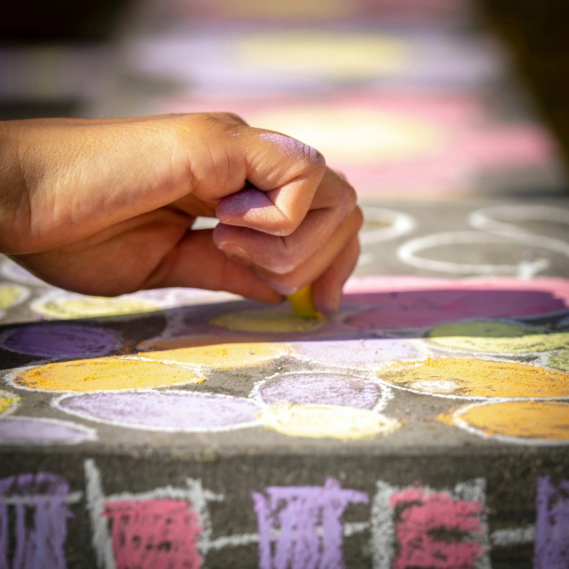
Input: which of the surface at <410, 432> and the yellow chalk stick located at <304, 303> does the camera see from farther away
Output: yellow chalk stick located at <304, 303>
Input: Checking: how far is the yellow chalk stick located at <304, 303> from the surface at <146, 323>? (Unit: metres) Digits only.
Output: 0.050
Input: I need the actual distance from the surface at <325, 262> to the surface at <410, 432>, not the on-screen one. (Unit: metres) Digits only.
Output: 0.080
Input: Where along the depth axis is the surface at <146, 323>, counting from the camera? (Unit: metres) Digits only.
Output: 0.304
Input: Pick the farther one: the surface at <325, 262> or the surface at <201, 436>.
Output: surface at <325, 262>
